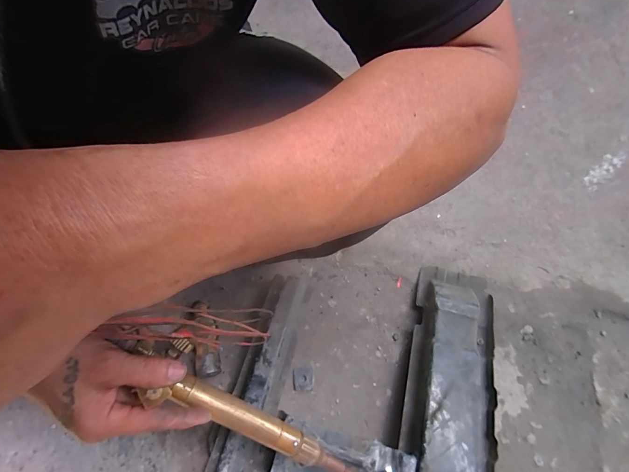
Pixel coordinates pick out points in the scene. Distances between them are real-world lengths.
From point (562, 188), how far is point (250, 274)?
1.947ft

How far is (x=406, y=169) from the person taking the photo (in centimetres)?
15.1

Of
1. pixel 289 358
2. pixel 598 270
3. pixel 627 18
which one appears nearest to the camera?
pixel 289 358

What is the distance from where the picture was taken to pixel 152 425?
0.885 ft

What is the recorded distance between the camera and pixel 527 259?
0.581 m

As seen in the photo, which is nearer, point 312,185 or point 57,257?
point 57,257

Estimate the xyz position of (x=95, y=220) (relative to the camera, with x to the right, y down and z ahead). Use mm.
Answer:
(-61, -4, 90)

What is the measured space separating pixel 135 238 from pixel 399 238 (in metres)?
0.546

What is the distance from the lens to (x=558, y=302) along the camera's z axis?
1.867ft

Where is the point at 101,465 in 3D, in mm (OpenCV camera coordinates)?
(-314, 339, 480)

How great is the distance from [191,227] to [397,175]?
93 mm

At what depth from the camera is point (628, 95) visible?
613 millimetres

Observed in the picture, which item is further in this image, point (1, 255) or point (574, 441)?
point (574, 441)

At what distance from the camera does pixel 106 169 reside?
0.093 meters

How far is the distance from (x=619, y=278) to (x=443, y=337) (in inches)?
14.29

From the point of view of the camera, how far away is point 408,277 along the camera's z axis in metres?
0.586

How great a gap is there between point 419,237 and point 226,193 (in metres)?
0.538

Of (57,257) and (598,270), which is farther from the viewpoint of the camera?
(598,270)

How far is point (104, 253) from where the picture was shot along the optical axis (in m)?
0.093

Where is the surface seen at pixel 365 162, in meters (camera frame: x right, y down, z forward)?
(0.022, -0.032, 0.140)

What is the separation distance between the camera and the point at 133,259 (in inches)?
3.90

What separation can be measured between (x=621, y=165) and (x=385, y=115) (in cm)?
69.6

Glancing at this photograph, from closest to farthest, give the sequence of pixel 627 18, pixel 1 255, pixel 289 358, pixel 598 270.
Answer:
pixel 1 255
pixel 289 358
pixel 598 270
pixel 627 18
